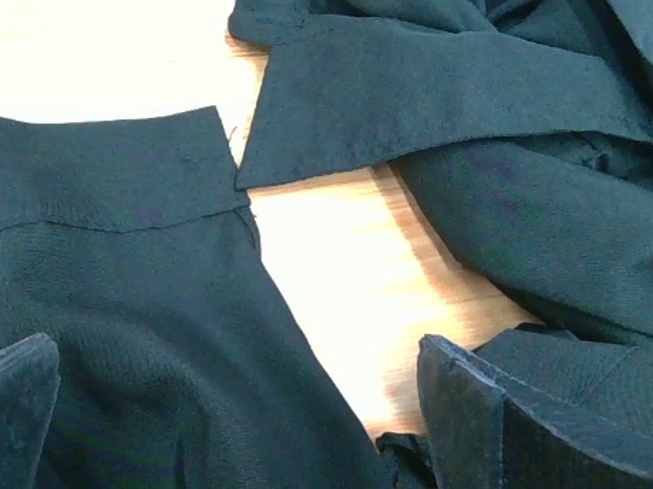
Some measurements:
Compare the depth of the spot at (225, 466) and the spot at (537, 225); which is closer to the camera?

The spot at (225, 466)

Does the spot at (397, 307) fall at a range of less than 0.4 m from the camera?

Yep

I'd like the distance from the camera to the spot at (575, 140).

0.199 m

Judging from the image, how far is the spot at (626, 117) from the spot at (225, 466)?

0.157 m

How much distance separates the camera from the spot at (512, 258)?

0.199 m

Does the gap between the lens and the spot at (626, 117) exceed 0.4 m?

Nope

